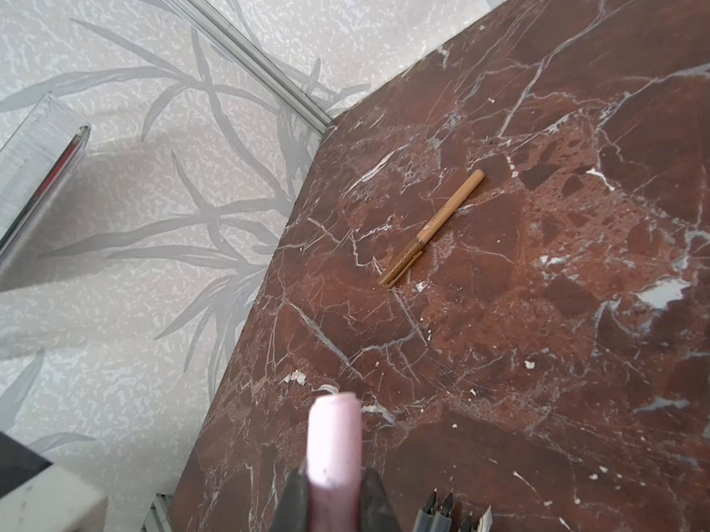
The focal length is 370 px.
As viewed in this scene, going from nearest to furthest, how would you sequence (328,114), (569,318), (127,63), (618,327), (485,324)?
1. (618,327)
2. (569,318)
3. (485,324)
4. (127,63)
5. (328,114)

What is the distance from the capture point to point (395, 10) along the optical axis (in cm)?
56.5

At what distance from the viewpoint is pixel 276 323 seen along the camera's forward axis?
533mm

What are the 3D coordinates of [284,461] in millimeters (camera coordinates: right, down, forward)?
(-75, 194, 379)

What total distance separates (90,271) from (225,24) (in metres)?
0.472

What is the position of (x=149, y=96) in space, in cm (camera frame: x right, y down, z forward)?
(-35.0, -26.9, 60.8)

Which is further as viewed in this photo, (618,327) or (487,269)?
(487,269)

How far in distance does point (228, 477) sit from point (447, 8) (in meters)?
0.662

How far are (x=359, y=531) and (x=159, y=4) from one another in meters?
0.803

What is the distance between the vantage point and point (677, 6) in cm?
29.2

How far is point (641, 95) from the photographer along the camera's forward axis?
0.280 metres

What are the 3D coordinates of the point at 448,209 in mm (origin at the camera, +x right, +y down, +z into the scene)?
(87, -50, 360)

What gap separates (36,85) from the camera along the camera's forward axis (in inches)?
20.15

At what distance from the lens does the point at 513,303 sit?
10.83 inches

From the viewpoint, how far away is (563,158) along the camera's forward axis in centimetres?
30.3

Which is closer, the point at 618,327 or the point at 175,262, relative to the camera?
the point at 618,327

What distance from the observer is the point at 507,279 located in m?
0.288

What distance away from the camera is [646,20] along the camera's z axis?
0.306 m

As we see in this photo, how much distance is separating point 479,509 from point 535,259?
162 millimetres

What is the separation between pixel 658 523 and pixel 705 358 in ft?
0.249

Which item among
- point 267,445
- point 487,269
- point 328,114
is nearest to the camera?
point 487,269

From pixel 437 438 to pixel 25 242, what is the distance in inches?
23.41
